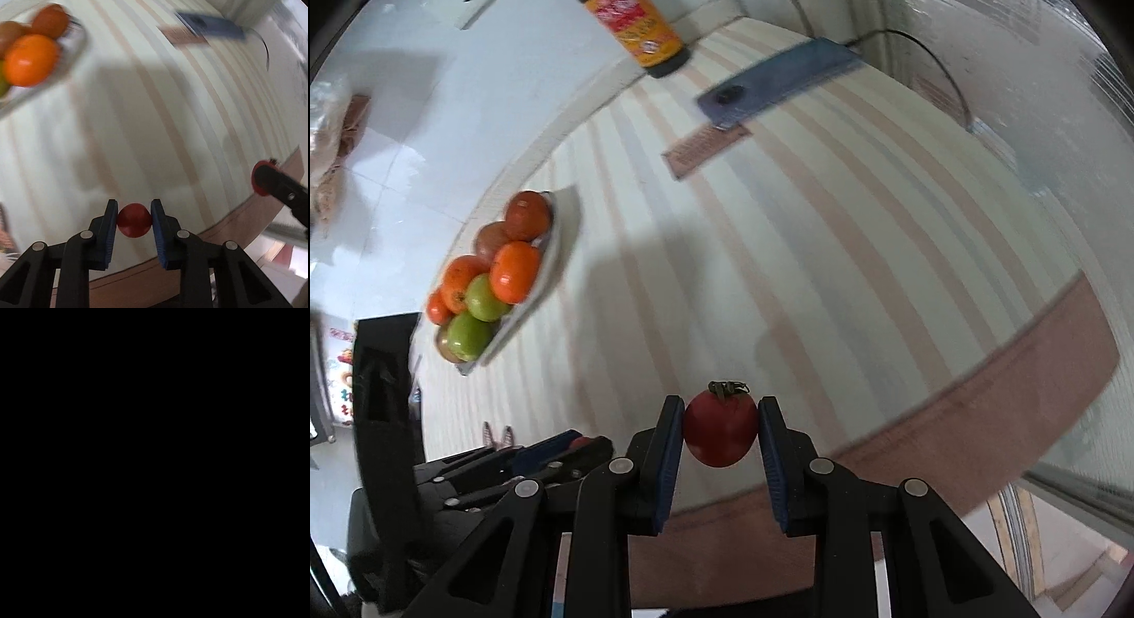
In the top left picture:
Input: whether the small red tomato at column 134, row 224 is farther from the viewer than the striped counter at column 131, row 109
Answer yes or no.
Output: No.
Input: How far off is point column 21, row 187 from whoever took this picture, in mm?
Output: 129 millimetres, roughly.
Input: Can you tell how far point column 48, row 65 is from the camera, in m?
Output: Looks like 0.119 metres.
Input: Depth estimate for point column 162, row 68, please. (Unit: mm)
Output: Looks like 184 millimetres.
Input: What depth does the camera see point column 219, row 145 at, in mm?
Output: It's 187 millimetres away.
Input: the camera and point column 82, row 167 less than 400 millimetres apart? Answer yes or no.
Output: Yes.
